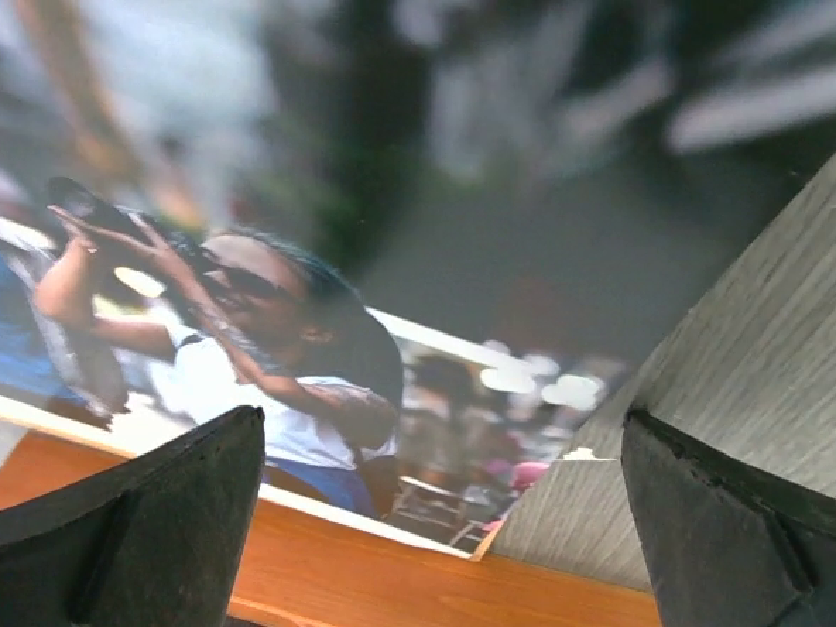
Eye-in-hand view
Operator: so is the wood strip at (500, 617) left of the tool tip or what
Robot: No
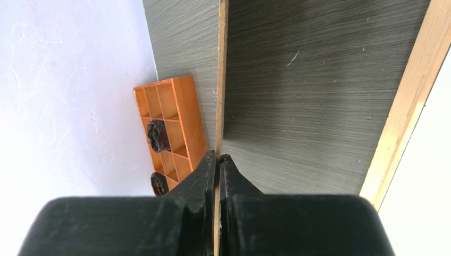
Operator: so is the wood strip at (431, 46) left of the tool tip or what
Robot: No
